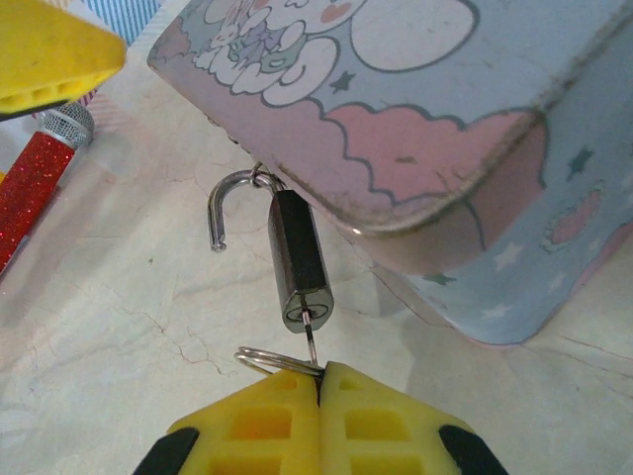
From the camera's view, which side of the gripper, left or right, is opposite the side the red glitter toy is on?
Right
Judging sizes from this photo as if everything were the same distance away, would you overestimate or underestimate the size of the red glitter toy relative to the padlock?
Underestimate
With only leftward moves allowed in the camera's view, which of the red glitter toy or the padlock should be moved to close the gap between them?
The padlock
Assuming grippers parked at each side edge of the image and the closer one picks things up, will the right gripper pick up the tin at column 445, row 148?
Yes
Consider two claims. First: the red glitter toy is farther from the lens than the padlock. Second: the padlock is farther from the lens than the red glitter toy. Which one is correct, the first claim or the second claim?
The first claim
